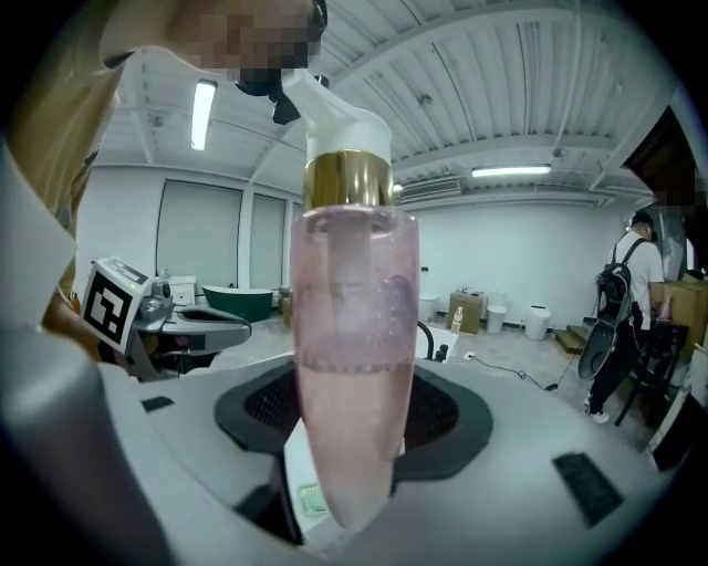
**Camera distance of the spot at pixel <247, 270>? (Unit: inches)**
Looks like 119.5 inches.

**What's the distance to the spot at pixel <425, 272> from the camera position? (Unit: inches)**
I'd estimate 145.7 inches.

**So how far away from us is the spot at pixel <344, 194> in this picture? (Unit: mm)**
Close to 64 millimeters.

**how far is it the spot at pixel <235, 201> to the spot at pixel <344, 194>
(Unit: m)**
My estimate is 3.908 meters.

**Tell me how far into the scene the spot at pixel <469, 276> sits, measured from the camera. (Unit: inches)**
I'd estimate 119.4 inches.

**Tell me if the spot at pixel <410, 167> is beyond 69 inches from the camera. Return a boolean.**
true

